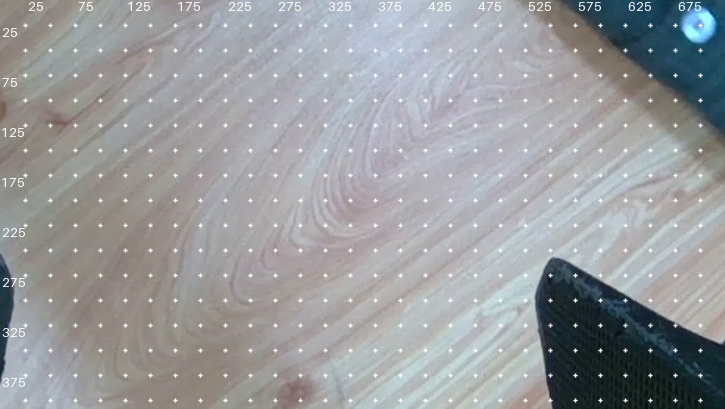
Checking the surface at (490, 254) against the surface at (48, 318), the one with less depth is the surface at (48, 318).
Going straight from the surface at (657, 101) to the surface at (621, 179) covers 4 centimetres.
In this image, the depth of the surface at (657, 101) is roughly 39 centimetres.
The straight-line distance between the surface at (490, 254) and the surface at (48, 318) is 18 centimetres.
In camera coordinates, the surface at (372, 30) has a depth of 34 centimetres.
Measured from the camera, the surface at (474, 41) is 36 centimetres away.
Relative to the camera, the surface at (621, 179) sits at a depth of 40 centimetres.
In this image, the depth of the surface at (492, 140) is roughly 37 centimetres.
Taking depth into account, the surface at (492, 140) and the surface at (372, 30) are 7 centimetres apart.
